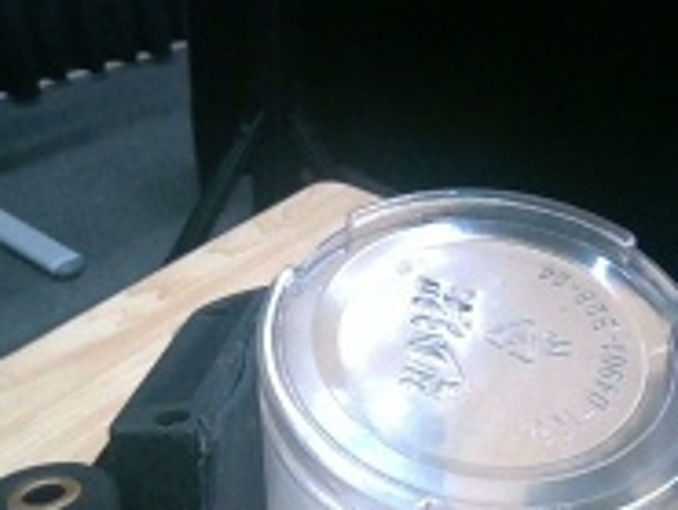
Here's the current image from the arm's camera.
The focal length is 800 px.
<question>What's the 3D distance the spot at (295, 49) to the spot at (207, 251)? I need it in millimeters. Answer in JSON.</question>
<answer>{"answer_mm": 938}</answer>
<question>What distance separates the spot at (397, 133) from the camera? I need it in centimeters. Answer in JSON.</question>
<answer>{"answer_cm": 141.7}</answer>
